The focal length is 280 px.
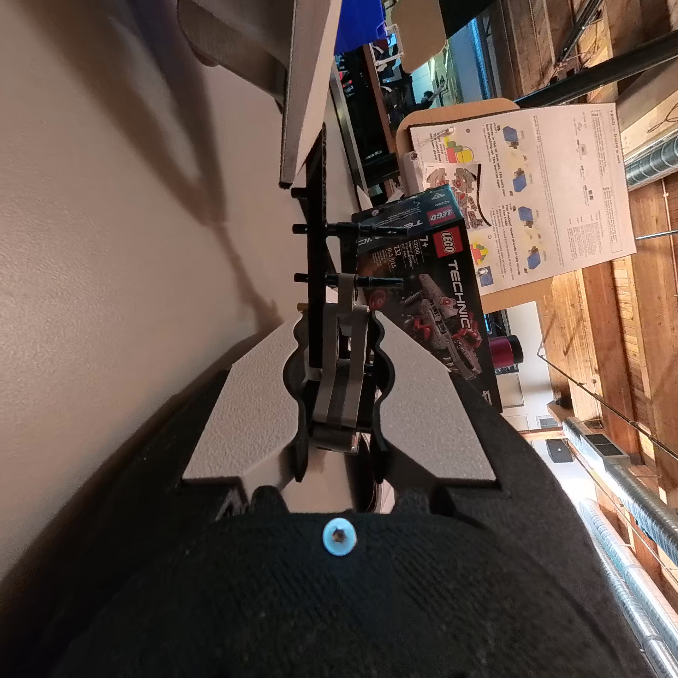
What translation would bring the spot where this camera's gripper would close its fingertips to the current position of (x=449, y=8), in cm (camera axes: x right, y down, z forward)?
(55.4, -164.7, 127.6)

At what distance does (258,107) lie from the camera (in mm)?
206

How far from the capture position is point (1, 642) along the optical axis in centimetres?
5.2

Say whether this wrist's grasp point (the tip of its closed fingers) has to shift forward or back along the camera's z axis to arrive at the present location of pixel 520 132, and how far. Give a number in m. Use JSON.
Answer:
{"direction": "forward", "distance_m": 0.325}

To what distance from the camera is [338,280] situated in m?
0.142

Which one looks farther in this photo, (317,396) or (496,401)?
(496,401)

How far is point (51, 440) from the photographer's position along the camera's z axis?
0.064m

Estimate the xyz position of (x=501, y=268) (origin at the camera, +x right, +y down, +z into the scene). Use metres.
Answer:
(0.277, -0.120, 0.485)

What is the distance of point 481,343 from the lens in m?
0.370

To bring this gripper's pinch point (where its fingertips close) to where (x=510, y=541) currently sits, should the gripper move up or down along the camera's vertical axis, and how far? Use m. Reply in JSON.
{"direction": "down", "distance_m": 0.052}

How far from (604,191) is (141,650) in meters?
0.782

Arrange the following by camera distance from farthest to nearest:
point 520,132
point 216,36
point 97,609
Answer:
point 520,132 > point 216,36 > point 97,609

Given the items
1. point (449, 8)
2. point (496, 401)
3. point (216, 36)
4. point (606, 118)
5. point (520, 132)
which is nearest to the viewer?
point (216, 36)

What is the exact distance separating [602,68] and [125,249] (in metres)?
1.085

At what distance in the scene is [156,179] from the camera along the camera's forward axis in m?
0.108

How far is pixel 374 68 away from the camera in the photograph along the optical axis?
151.2 centimetres

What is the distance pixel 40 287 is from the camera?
0.225ft

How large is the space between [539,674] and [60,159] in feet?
0.475

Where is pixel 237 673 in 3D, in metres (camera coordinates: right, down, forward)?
(-0.013, 0.043, 0.037)

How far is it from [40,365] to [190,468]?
0.138 ft

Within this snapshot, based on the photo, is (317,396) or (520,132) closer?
(317,396)

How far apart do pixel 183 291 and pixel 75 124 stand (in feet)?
0.180

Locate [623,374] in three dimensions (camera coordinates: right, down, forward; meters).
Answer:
(4.700, 0.592, 4.695)

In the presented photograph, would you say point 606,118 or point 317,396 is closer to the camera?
point 317,396

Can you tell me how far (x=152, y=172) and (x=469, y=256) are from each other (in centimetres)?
33.1

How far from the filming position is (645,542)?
4.371m

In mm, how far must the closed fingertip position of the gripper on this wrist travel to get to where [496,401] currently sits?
332
